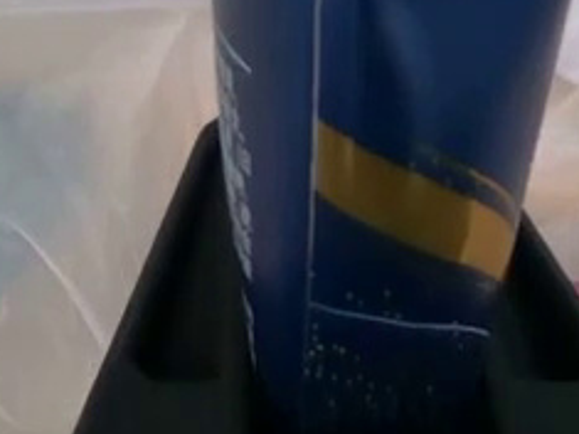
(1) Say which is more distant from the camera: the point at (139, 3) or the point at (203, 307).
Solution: The point at (139, 3)
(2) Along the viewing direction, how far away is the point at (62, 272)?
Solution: 0.189 m
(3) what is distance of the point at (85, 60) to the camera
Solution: 0.187 m
